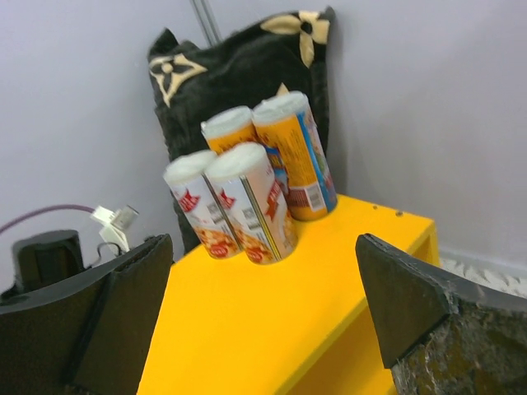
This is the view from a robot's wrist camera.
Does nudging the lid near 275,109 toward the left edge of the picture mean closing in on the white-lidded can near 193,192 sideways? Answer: Yes
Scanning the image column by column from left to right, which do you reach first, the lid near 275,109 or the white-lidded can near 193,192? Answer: The white-lidded can
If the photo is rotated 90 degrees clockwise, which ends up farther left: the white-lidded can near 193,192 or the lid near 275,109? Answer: The white-lidded can
